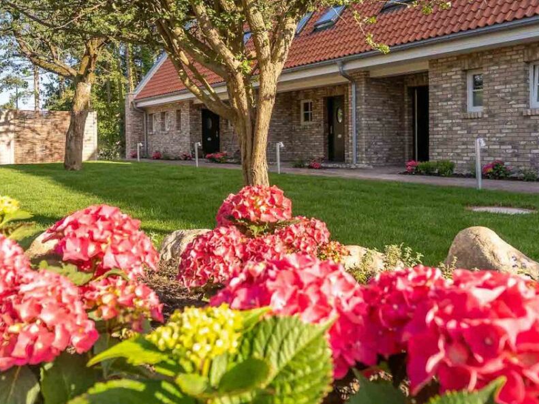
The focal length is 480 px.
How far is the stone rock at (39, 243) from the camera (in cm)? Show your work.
Endpoints: (49, 233), (28, 257)
Actual span ≈ 27.7 cm
Apparent span = √((49 - 28)² + (257 - 233)²) = 32 px
Distance = focal length × actual span / apparent span = 480 × 27.7 / 32 = 415.5 cm
